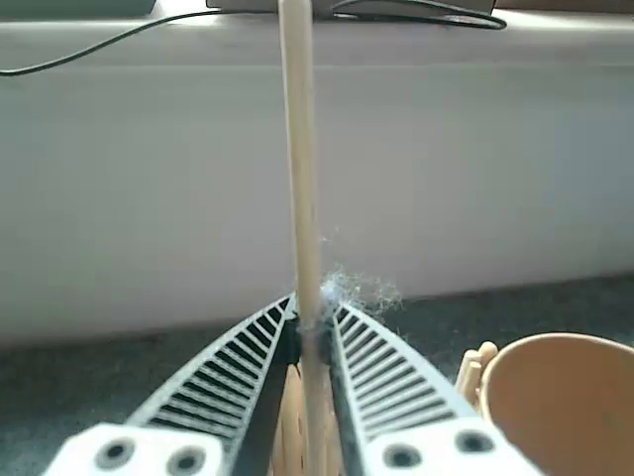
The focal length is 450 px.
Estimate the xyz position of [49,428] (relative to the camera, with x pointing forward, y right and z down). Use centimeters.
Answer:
(33.3, -19.9, 14.1)

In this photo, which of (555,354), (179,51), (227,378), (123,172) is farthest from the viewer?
(123,172)

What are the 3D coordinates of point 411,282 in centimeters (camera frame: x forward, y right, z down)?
(45.6, 9.7, 4.4)

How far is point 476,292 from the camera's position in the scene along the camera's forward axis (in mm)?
477

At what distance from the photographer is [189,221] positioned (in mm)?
366

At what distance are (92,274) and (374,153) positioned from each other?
255 mm

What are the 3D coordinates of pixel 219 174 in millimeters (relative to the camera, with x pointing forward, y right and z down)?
(348, -75, -50)

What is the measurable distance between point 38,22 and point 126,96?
0.065 meters

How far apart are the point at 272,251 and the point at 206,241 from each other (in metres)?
0.059

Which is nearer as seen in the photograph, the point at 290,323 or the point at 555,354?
the point at 290,323

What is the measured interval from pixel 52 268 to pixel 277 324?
31.8 cm

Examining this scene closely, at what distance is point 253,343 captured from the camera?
11.1 cm

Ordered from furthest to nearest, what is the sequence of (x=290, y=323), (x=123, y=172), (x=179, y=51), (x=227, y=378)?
(x=123, y=172) → (x=179, y=51) → (x=290, y=323) → (x=227, y=378)

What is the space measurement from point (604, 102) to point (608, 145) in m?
0.046

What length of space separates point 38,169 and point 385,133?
0.846 feet

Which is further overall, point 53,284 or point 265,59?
point 53,284

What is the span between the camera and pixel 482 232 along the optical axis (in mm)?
439

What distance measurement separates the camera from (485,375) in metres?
0.159

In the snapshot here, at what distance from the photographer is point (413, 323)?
435 millimetres

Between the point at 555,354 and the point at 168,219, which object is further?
the point at 168,219

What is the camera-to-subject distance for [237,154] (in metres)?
0.342

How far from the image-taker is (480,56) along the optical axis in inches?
12.65

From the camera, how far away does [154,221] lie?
0.360 m
